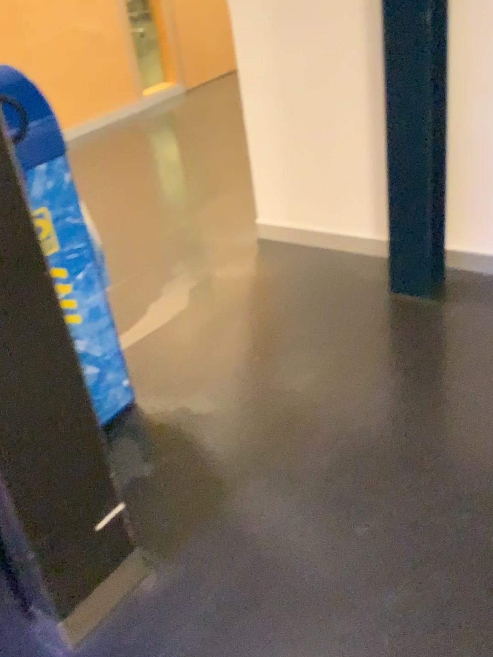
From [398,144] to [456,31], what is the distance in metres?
0.42

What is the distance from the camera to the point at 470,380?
2226mm

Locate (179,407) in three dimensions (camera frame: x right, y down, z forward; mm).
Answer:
(-216, 255, 2329)

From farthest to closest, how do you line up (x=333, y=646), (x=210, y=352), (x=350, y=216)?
(x=350, y=216)
(x=210, y=352)
(x=333, y=646)

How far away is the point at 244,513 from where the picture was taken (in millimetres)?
1886

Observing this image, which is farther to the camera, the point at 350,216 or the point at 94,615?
the point at 350,216

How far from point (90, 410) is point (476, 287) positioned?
5.38ft

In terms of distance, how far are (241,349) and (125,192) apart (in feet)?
6.73

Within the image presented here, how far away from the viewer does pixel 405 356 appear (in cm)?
240

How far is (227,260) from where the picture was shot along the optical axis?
325cm

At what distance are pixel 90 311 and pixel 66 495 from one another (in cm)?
78

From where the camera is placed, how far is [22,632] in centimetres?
164

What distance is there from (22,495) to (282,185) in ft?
7.13

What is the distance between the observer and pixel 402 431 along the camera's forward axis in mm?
2080

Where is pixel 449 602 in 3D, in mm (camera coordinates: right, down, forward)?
(440, 592, 1564)

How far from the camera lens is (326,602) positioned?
5.28 feet

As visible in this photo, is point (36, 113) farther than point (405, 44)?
No

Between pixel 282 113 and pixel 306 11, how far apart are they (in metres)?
0.42

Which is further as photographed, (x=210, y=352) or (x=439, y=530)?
(x=210, y=352)

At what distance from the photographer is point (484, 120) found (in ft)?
8.42

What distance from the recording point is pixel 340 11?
270cm

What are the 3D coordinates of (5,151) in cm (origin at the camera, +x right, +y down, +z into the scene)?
(-40, -30, 121)

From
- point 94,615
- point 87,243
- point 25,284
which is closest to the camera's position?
point 25,284
